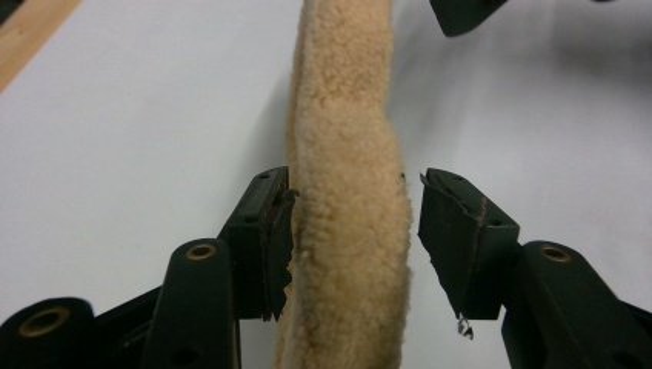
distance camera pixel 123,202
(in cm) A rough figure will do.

24 centimetres

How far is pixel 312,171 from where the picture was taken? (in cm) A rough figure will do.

9 centimetres

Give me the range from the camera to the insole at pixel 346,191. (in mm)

90 millimetres

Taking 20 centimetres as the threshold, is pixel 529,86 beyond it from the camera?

yes

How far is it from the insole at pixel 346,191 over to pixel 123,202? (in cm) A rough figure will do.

21 centimetres

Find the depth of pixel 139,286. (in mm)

212 millimetres

